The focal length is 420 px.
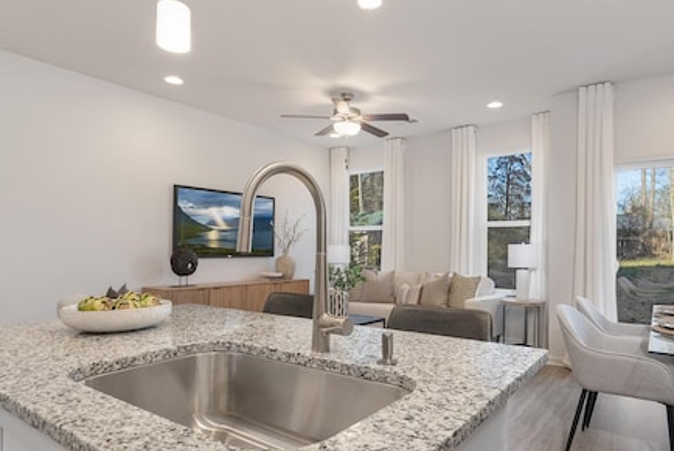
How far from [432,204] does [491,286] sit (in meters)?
1.43

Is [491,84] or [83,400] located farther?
[491,84]

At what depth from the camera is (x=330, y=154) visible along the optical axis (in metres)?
6.71

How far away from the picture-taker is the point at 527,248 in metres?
4.37

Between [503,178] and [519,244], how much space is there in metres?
1.06

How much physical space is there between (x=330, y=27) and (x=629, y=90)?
2882 millimetres

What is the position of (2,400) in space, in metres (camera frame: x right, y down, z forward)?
(-0.67, 0.36, 0.92)

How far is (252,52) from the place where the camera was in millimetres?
3555

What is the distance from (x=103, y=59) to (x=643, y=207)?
16.5 feet

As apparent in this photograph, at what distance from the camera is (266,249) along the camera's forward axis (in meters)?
5.71

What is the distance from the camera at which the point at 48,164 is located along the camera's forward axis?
3.93 metres

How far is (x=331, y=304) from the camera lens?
4664 millimetres

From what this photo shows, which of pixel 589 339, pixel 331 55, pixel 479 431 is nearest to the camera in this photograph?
pixel 479 431

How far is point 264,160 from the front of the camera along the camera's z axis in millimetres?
5819

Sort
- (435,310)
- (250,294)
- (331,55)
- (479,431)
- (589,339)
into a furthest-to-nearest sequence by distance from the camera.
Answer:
(250,294)
(331,55)
(589,339)
(435,310)
(479,431)

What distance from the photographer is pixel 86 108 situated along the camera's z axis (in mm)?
4188

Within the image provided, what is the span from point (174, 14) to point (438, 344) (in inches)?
54.1

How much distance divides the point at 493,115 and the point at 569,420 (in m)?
3.44

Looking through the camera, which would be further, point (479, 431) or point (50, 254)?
point (50, 254)

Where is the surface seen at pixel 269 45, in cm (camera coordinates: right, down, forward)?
(-49, -137, 343)

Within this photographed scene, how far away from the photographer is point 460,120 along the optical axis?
201 inches

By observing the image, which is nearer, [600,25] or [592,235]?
[600,25]

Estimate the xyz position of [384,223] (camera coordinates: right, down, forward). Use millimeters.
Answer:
(707, -19, 5980)
